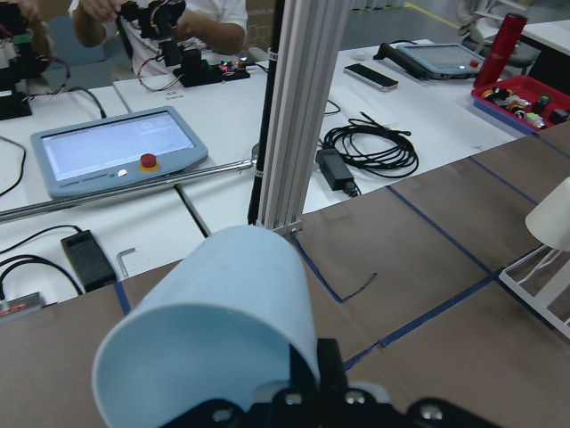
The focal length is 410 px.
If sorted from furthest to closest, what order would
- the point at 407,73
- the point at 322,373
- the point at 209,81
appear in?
1. the point at 407,73
2. the point at 209,81
3. the point at 322,373

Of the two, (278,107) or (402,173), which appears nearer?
(278,107)

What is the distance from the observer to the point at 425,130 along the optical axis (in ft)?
3.561

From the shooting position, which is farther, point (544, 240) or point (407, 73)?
point (407, 73)

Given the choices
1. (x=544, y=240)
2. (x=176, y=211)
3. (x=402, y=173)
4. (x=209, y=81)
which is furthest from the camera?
(x=209, y=81)

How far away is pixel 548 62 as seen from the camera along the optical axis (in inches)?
75.03

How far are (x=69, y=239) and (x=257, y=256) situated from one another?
57.0 cm

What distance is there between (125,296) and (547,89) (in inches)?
53.74

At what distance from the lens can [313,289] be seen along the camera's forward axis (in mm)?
565

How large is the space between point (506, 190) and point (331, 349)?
0.777 meters

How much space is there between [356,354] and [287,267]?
0.372 m

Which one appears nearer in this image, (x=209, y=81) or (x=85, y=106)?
(x=85, y=106)

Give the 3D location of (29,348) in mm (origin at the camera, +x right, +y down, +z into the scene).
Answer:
(-284, 146, 454)

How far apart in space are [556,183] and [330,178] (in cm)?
46.0

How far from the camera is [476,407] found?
47.3 cm

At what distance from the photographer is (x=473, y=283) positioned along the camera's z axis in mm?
613

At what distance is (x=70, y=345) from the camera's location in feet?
1.517

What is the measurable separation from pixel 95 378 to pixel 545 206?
0.612m

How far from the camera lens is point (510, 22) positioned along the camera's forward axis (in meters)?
1.170

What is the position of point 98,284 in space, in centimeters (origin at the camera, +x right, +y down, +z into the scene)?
(-27.0, 9.9, 59.0)

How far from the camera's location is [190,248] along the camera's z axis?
0.689m

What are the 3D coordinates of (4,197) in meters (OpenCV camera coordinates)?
(-0.490, -0.032, 0.712)

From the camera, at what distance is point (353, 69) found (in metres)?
1.291
